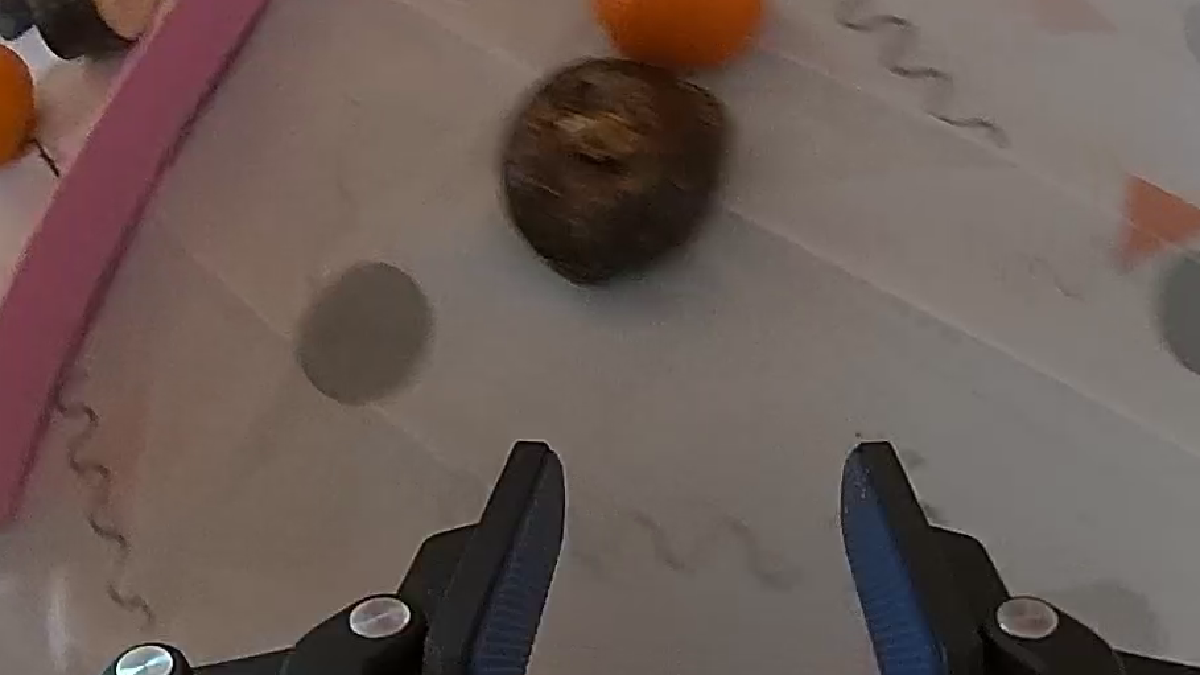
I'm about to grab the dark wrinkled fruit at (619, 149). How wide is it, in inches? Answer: 1.7
